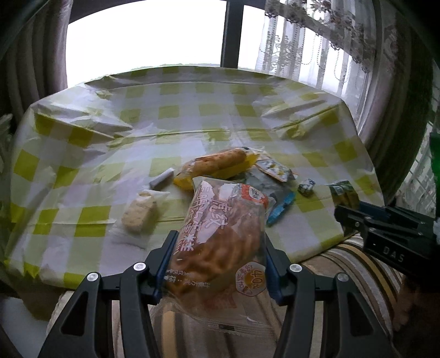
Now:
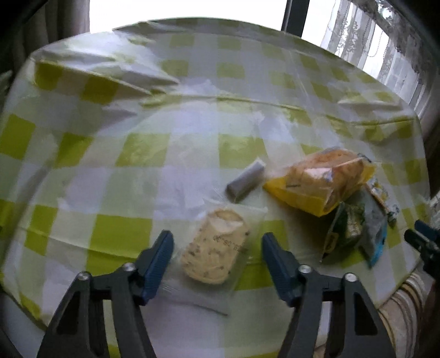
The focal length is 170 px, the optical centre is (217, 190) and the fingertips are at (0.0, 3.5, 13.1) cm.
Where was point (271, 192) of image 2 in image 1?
[177, 184]
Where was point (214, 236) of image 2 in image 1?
[136, 203]
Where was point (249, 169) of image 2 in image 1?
[163, 173]
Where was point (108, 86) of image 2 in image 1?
[85, 134]
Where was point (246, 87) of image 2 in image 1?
[179, 122]
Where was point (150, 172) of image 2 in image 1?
[112, 183]
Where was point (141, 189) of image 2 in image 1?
[107, 192]
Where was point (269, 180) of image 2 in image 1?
[175, 178]
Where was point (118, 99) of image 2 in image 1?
[93, 143]
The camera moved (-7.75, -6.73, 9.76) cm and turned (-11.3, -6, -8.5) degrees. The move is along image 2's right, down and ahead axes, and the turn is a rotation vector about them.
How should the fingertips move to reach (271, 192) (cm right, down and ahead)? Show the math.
Match in image 1: (177, 184)
Lens distortion: small
Corrected for the turn = (177, 184) rotated by (11.3, 6, 8.5) degrees = (198, 146)
Disparity in x = 198 - 271 = -73 px
Pixels from centre = 198 - 217 = -19 px
Depth = (focal length * move right - pixels from centre * move ahead) / disparity = (170 * (-7.75) - (-19) * 9.76) / (-73) = (-1317.5 - (-185.44)) / (-73) = -1132.06 / (-73) = 15.5 cm
Right of the camera: about 5.2 cm
Down from the camera: about 0.1 cm
Offset = (right, down, depth) - fingertips = (5.2, 0.1, 15.5) - (0.0, 3.5, 13.1) = (5.2, -3.4, 2.4) cm
Between the fingers? no
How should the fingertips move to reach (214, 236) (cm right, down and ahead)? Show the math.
Match in image 1: (136, 203)
Lens distortion: small
Corrected for the turn = (136, 203) rotated by (11.3, 6, 8.5) degrees = (158, 159)
Disparity in y = 159 - 236 = -77 px
Pixels from centre = 159 - 190 = -31 px
Depth = (focal length * move down - pixels from centre * move ahead) / disparity = (170 * (-6.73) - (-31) * 9.76) / (-77) = (-1144.1 - (-302.56)) / (-77) = -841.54 / (-77) = 10.9 cm
Right of the camera = (x - centre x) * depth / focal length = (214 - 217) * 10.9 / 170 = -0.2 cm
Down from the camera = (y - centre y) * depth / focal length = (236 - 190) * 10.9 / 170 = 2.9 cm
Offset = (right, down, depth) - fingertips = (-0.2, 2.9, 10.9) - (0.0, 3.5, 13.1) = (-0.2, -0.6, -2.2) cm
Between the fingers? maybe
